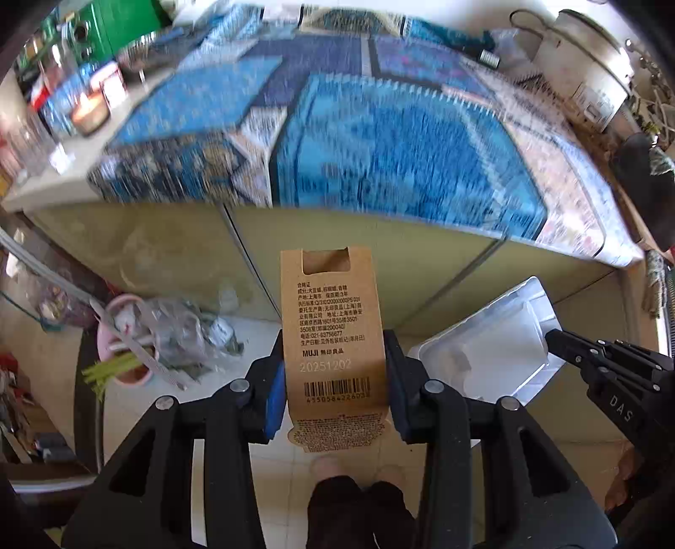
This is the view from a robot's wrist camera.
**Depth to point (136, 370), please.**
The image puts point (136, 370) at a depth of 0.657 m.

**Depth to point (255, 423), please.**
The image puts point (255, 423) at a depth of 0.065 m.

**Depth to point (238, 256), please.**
The image puts point (238, 256) at a depth of 0.435 m.

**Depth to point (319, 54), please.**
The image puts point (319, 54) at a depth of 0.307 m.

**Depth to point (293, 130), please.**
The image puts point (293, 130) at a depth of 0.209 m.

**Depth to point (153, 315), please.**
The image puts point (153, 315) at a depth of 0.650 m.

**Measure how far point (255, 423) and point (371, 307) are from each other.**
Between point (255, 423) and point (371, 307), the distance is 0.062 m.

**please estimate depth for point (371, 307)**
The camera sees point (371, 307) at a depth of 0.103 m.

